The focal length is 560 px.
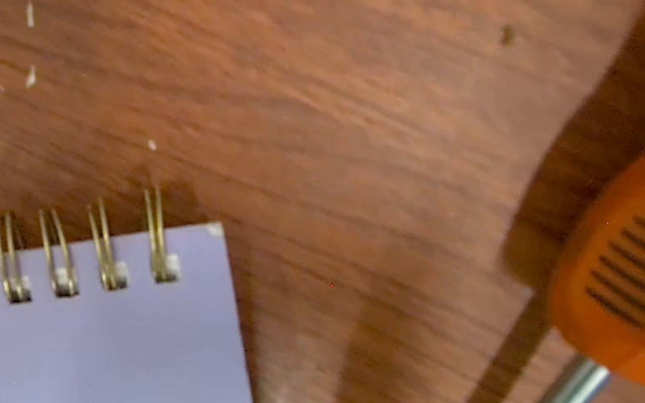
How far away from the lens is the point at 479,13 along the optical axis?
89 mm

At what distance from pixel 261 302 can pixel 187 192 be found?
0.074 feet

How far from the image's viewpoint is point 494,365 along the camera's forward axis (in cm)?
10.7

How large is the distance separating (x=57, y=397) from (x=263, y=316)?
4.2 centimetres

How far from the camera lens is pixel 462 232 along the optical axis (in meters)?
0.10

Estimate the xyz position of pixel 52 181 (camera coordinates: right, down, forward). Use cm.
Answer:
(-4.5, -0.3, 8.6)

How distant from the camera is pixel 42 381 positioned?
9.4 cm

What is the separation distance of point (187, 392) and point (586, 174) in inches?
2.76

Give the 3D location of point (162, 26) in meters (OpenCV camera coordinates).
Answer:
(-0.024, -0.025, 0.082)

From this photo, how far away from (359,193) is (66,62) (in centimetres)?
5.1

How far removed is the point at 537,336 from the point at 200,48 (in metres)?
0.07

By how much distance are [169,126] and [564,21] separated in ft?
0.18

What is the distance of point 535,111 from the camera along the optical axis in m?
0.10

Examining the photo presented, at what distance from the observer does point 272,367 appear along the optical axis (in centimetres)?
10.3

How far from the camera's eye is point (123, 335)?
9.5 cm

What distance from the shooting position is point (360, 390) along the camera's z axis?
10.6cm

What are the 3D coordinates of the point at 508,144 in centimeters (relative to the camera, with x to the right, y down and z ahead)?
(2.5, -0.8, 9.6)

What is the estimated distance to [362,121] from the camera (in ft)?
0.30
